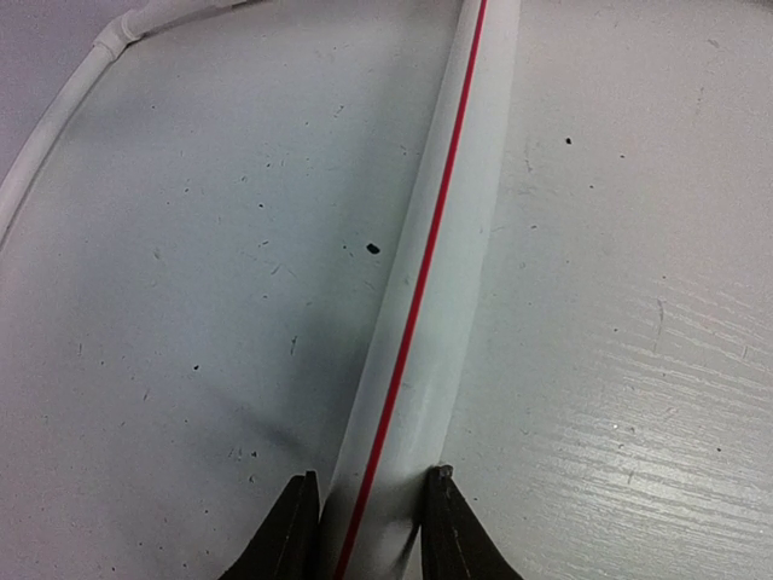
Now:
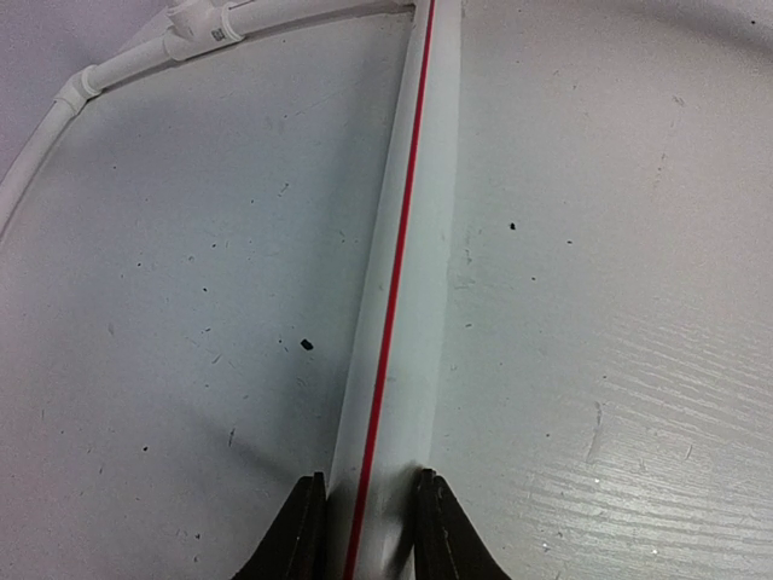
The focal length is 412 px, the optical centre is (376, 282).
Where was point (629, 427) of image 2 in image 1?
[690, 326]
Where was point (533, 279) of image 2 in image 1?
[591, 187]
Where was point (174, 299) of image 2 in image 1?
[227, 217]
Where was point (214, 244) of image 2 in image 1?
[268, 164]
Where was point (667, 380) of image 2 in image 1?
[720, 284]
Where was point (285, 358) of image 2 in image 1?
[349, 263]
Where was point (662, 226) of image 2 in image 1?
[705, 147]
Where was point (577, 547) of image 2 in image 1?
[649, 446]
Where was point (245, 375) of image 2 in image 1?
[307, 283]
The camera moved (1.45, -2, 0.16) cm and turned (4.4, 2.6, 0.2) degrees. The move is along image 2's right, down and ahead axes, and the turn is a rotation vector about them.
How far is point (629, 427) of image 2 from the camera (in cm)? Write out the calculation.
In image 1: (690, 326)
Lens distortion: too large to triangulate
Depth ≈ 9.2 cm
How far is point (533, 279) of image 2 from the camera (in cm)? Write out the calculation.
In image 1: (591, 187)
Lens distortion: too large to triangulate
Depth ≈ 11.7 cm
